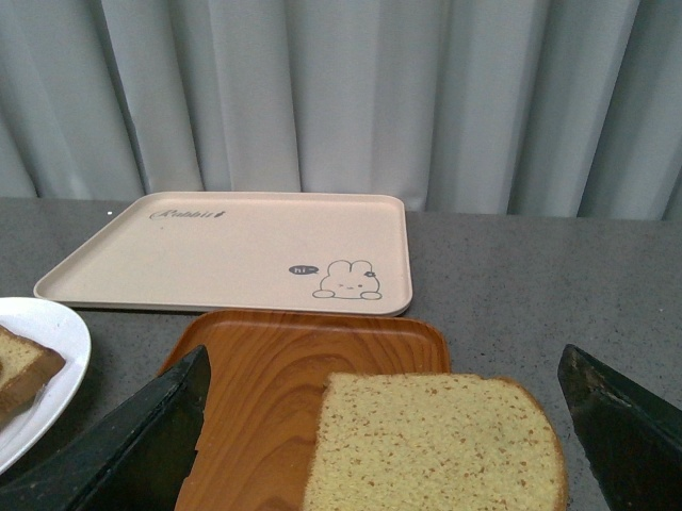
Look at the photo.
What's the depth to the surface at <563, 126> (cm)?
54.5
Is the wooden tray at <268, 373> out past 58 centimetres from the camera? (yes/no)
No
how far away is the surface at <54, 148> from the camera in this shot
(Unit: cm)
62.5
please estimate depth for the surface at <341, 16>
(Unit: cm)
48.7
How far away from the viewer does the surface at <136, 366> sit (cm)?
35.2
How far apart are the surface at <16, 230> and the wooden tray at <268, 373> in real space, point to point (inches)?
18.3
